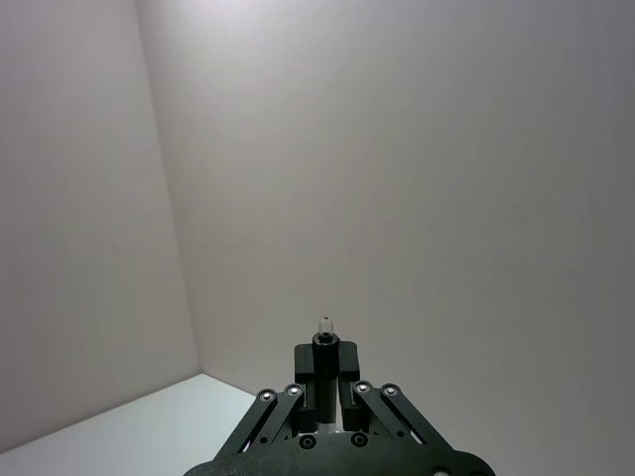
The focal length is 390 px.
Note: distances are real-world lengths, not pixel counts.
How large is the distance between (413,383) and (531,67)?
0.385m

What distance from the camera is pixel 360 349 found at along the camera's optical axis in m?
0.565

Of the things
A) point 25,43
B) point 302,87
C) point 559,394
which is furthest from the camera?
point 25,43

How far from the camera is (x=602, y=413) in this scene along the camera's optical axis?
1.173 ft

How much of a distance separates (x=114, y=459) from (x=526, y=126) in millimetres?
761

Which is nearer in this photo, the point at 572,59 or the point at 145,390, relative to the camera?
the point at 572,59

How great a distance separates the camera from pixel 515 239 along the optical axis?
38.9cm

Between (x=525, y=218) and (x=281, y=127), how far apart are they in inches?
14.58

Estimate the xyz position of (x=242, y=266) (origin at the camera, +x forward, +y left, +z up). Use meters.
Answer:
(0.738, 0.135, -0.052)

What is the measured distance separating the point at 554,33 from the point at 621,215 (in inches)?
6.57

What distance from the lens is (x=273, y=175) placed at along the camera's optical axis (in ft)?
2.071

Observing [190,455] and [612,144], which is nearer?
[612,144]

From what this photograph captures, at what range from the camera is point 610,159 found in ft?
1.056

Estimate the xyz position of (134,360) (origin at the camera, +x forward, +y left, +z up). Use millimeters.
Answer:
(840, 389, -264)

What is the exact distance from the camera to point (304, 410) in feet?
0.459

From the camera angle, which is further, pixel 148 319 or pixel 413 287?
pixel 148 319

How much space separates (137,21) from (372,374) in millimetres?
887

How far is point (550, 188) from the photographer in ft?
1.176

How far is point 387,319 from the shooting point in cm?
52.2

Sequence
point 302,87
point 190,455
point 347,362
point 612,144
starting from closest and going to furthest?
point 347,362 → point 612,144 → point 302,87 → point 190,455

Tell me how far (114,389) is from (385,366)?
60.1cm

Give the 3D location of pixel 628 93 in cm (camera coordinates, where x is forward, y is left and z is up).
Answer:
(30.7, -24.9, 11.5)

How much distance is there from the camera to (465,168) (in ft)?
1.348
